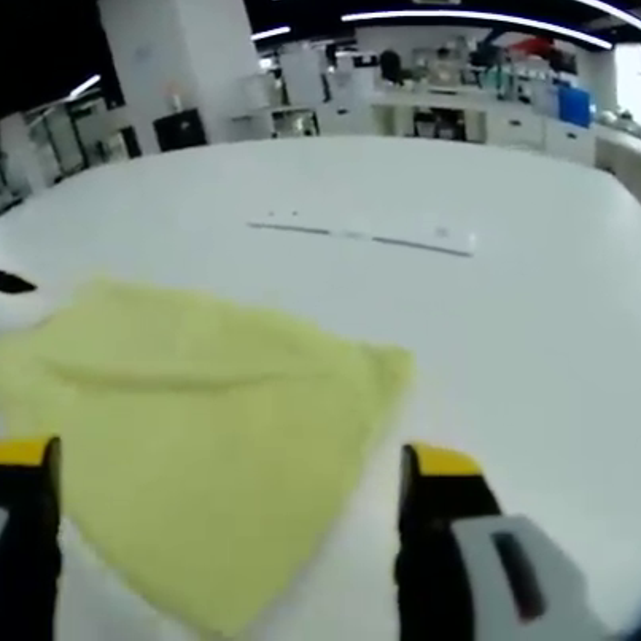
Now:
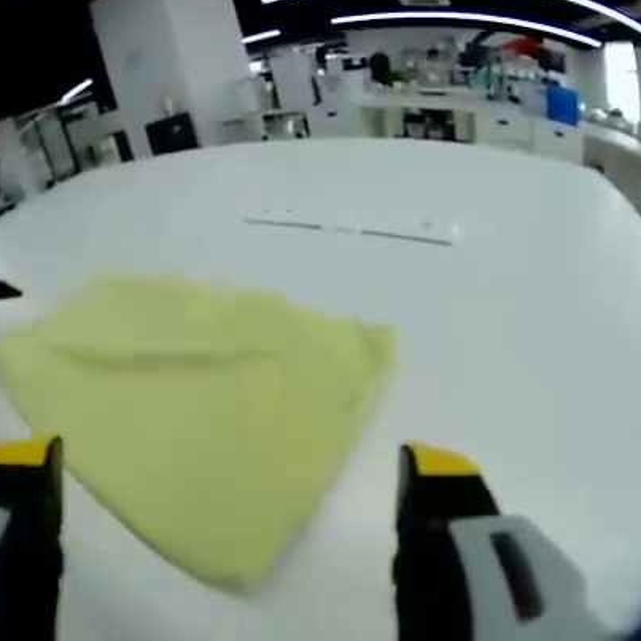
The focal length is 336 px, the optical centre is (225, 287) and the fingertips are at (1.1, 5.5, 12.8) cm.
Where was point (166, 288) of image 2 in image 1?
[162, 298]
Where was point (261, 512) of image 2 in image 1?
[257, 559]
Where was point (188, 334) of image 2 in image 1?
[184, 353]
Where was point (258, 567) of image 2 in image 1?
[252, 615]
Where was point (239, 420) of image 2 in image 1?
[235, 455]
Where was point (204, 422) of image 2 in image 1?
[197, 456]
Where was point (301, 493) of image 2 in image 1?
[301, 536]
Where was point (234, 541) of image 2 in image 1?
[227, 589]
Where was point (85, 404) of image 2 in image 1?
[79, 424]
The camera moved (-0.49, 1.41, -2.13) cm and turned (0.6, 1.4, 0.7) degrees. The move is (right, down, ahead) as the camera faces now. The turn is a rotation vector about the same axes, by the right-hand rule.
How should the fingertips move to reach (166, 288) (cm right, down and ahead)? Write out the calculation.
In image 1: (162, 298)
Lens distortion: small
Corrected for the turn = (162, 298) rotated by (-0.6, -1.4, -0.7) degrees = (154, 302)
Shift in y = 302 − 288 = 14 px
Pixels from centre = 302 − 287 = 15 px
Depth = (focal length × move down − pixels from centre × move ahead) / shift = (336 × 1.41 − 15 × (-2.13)) / 14 = (473.76 − (-31.95)) / 14 = 505.71 / 14 = 36.1 cm
Right of the camera = (x − centre x) × depth / focal length = (166 − 225) × 36.1 / 336 = -6.3 cm
Down from the camera = (y − centre y) × depth / focal length = (288 − 287) × 36.1 / 336 = 0.1 cm
From the fingertips = (right, down, depth) − fingertips = (-6.3, 0.1, 36.1) − (1.1, 5.5, 12.8) = (-7.4, -5.4, 23.3) cm
Is that point where the fingertips would close? no
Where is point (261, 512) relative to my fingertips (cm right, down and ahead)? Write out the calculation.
In image 1: (257, 559)
Lens distortion: too large to triangulate
Depth ≈ 14.5 cm
Right of the camera ≈ 1.9 cm
Down from the camera ≈ 11.7 cm
From the fingertips = (right, down, depth) − fingertips = (1.9, 11.7, 14.5) − (1.1, 5.5, 12.8) = (0.8, 6.2, 1.7) cm
Is that point where the fingertips would close? no
